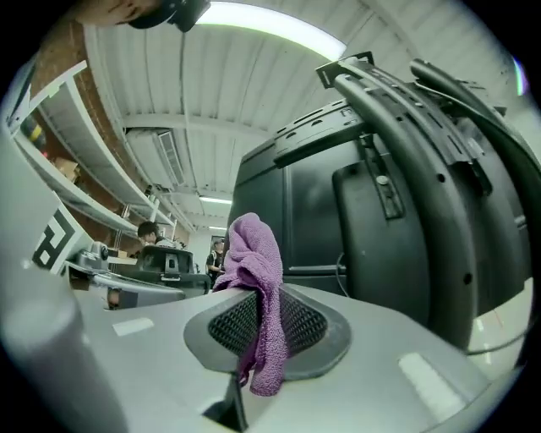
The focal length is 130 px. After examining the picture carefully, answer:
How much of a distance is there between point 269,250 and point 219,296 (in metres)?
0.055

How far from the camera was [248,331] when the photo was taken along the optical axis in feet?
0.259

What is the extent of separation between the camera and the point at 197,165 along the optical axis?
2236mm

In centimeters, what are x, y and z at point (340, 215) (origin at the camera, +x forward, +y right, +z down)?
(22.6, 13.1, -0.5)

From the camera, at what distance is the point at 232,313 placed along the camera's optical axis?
0.215 ft

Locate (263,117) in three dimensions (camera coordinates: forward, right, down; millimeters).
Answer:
(1463, -104, -1342)

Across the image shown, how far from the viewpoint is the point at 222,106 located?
1.255m

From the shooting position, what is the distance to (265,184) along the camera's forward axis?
0.408 m

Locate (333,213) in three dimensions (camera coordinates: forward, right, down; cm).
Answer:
(24.5, 12.7, -0.9)

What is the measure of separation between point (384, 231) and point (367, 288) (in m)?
0.089

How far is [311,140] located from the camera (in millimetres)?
232

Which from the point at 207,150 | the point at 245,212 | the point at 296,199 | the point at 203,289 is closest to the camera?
the point at 296,199

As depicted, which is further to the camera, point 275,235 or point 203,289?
point 203,289

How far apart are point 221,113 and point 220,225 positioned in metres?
2.955

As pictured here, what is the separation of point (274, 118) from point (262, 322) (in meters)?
1.993

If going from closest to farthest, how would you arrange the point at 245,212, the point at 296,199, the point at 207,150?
the point at 296,199, the point at 245,212, the point at 207,150

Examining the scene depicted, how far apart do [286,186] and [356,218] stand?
205 mm

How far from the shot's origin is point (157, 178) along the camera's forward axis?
1953 millimetres

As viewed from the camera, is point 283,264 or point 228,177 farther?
point 228,177

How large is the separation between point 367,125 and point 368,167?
0.077 meters

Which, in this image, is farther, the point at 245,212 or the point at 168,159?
the point at 168,159

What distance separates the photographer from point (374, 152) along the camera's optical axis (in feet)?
0.600

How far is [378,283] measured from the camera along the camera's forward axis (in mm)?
137
